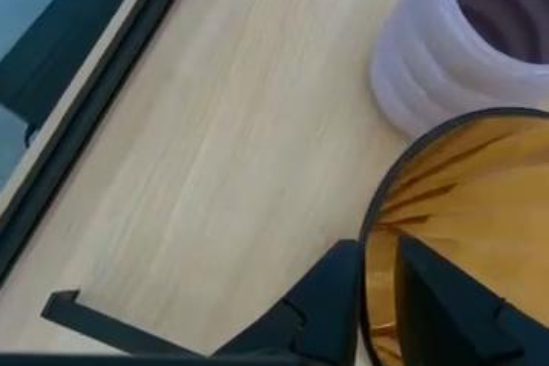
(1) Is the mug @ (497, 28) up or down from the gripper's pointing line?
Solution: up
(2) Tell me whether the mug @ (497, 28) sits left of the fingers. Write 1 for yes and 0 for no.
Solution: 0
